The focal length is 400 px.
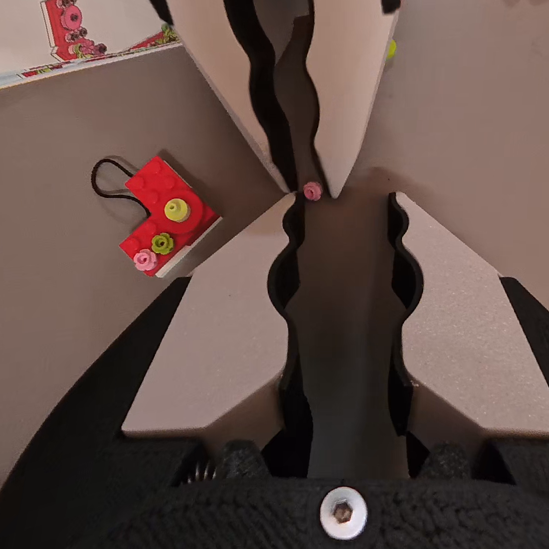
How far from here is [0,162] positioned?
0.592ft

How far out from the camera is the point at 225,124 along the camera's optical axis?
163 mm

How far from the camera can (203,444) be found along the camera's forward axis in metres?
0.069

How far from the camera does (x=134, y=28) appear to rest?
6.73 inches

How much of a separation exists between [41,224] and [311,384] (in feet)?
0.398

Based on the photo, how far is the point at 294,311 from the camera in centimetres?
15.4

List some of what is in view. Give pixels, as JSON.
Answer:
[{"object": "stud", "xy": [312, 191]}]

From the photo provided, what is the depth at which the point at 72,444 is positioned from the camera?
72 mm

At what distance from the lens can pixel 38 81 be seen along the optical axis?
179 mm

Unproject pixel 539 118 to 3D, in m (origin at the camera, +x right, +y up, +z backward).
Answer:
(0.104, 0.061, -0.137)

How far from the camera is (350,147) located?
0.125 meters

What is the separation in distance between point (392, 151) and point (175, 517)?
134mm

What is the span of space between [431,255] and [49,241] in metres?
0.147

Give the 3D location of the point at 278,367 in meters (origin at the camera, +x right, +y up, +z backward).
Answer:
(0.002, -0.016, -0.076)
